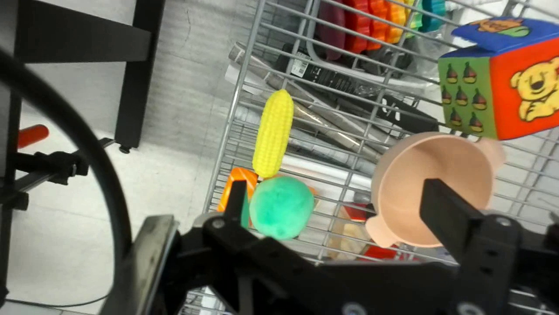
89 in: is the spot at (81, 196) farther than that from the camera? No.
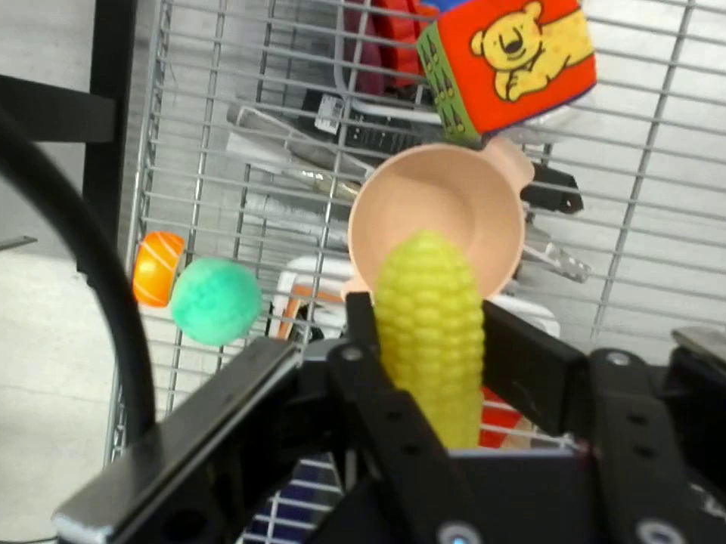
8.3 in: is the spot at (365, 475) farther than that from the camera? No.
